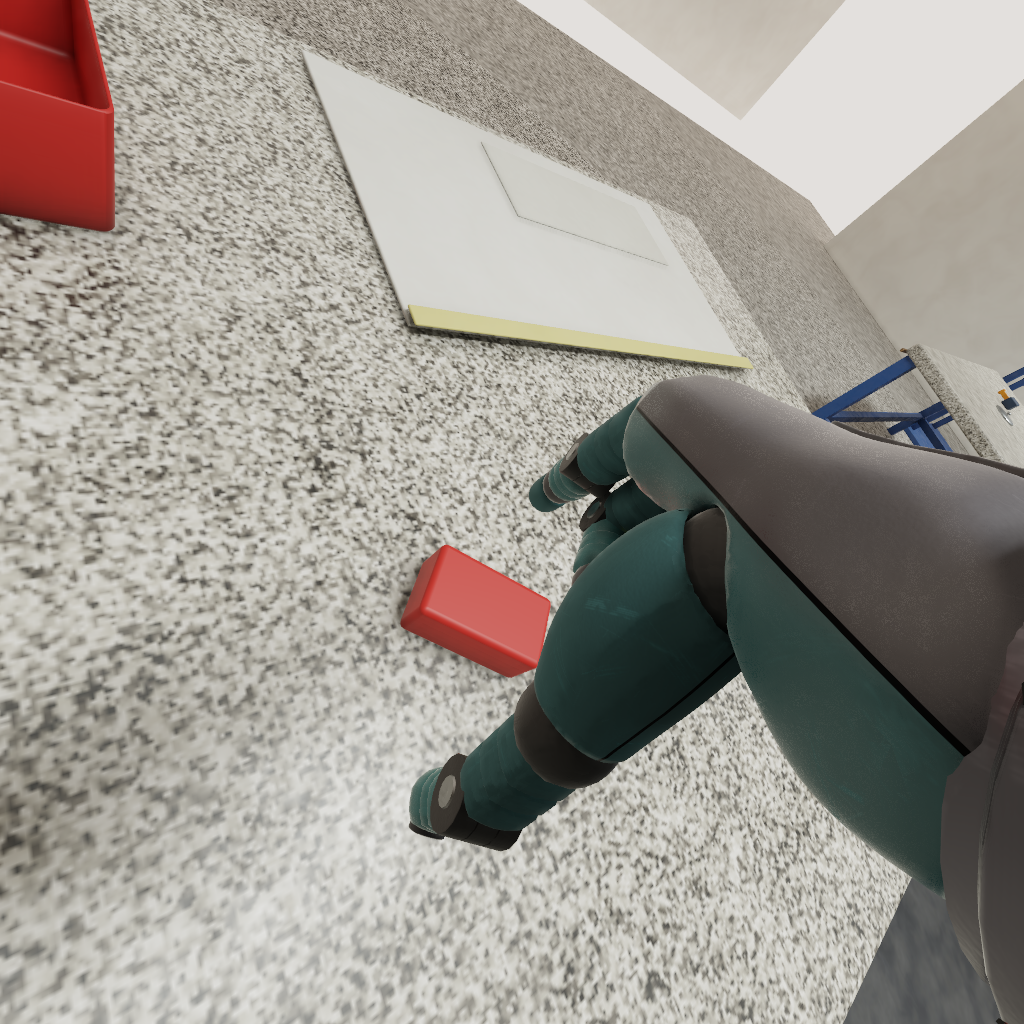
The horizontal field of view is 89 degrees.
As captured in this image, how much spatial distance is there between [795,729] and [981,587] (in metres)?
0.025

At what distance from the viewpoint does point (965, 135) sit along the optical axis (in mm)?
6155

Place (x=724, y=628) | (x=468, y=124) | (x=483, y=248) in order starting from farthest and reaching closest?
(x=468, y=124) → (x=483, y=248) → (x=724, y=628)

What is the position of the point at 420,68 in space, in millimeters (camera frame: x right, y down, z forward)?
(-508, -2464, 2893)

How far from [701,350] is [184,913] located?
1.103 metres

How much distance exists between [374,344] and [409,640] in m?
0.332

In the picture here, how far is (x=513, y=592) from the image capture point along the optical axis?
0.469 m

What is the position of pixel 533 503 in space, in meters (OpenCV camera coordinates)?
(0.008, -0.003, 0.204)

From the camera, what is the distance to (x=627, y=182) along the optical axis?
3962 mm

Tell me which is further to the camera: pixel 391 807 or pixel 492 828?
pixel 391 807

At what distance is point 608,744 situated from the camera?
91 millimetres

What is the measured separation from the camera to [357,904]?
1.133 ft

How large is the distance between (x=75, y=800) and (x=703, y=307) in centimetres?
127.6

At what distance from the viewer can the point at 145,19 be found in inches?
24.11

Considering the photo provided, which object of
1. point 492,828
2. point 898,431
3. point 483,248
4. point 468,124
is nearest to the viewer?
point 492,828

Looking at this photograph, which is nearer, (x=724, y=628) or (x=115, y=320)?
(x=724, y=628)

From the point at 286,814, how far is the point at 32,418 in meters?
0.328

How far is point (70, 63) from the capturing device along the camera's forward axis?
52.0 cm

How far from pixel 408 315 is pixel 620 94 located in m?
5.917

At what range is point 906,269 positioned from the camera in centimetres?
671.6

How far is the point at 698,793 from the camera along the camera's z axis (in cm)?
54.8

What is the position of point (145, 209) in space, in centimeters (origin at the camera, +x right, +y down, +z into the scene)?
(-34.9, -28.8, 49.6)

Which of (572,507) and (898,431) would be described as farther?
(898,431)
